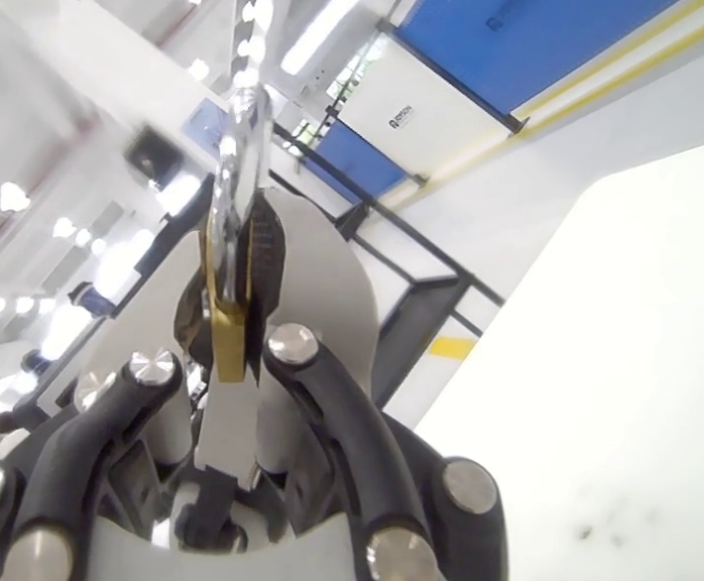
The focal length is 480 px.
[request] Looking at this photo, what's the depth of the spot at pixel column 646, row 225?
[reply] The spot at pixel column 646, row 225 has a depth from the camera of 0.53m.
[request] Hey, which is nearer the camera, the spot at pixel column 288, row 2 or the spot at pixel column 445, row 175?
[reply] In this photo, of the spot at pixel column 288, row 2 and the spot at pixel column 445, row 175, the one closer to the camera is the spot at pixel column 445, row 175.
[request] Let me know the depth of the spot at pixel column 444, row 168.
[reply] The estimated depth of the spot at pixel column 444, row 168 from the camera is 3.98m.
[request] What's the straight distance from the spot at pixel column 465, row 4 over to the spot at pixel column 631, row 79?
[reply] The estimated distance from the spot at pixel column 631, row 79 to the spot at pixel column 465, row 4 is 0.90m.
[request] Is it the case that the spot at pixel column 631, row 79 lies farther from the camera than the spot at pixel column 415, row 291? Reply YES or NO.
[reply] YES
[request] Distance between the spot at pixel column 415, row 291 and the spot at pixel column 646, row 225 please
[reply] A string stretched from the spot at pixel column 415, row 291 to the spot at pixel column 646, row 225 would measure 1.00m.
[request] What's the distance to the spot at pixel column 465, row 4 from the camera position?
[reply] In this image, the depth of the spot at pixel column 465, row 4 is roughly 2.61m.
